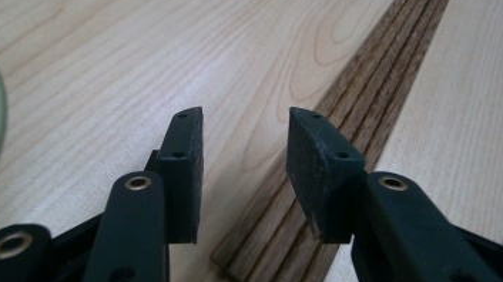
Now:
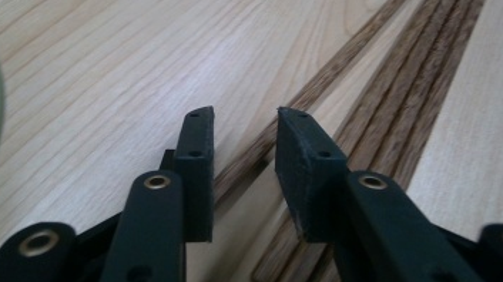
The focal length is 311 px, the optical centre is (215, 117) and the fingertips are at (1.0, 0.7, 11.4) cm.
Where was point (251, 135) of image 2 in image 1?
[230, 149]
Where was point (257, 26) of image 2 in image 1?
[238, 52]
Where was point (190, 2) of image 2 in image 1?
[179, 28]
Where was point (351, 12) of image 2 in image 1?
[320, 43]
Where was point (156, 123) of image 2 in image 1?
[145, 136]
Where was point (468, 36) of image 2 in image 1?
[416, 68]
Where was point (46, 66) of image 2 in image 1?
[46, 81]
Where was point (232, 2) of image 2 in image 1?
[217, 30]
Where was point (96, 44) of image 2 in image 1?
[93, 64]
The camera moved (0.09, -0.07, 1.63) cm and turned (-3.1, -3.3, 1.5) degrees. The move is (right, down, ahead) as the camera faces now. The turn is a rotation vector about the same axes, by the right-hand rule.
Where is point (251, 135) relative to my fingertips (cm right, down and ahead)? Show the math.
In image 1: (230, 149)
Lens distortion: small
Without the rotation = (230, 149) rotated by (3.1, 3.3, -1.5) degrees = (249, 132)
Disparity in y = 132 - 135 = -3 px, too small to triangulate
Estimated depth ~ 11.8 cm
Right of the camera = (x - centre x) * depth / focal length = (251 - 215) * 11.8 / 311 = 1.4 cm
Down from the camera = (y - centre y) * depth / focal length = (135 - 117) * 11.8 / 311 = 0.7 cm
From the fingertips = (right, down, depth) - fingertips = (1.4, 0.7, 11.8) - (1.0, 0.7, 11.4) = (0.4, 0.0, 0.4) cm
Between the fingers? yes
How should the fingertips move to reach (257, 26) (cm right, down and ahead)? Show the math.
In image 1: (238, 52)
Lens distortion: small
Without the rotation = (238, 52) rotated by (3.1, 3.3, -1.5) degrees = (255, 33)
Disparity in y = 33 - 26 = 7 px, too small to triangulate
Estimated depth ~ 14.5 cm
Right of the camera = (x - centre x) * depth / focal length = (257 - 215) * 14.5 / 311 = 2.0 cm
Down from the camera = (y - centre y) * depth / focal length = (26 - 117) * 14.5 / 311 = -4.2 cm
From the fingertips = (right, down, depth) - fingertips = (2.0, -4.2, 14.5) - (1.0, 0.7, 11.4) = (1.0, -4.9, 3.1) cm
Between the fingers? no
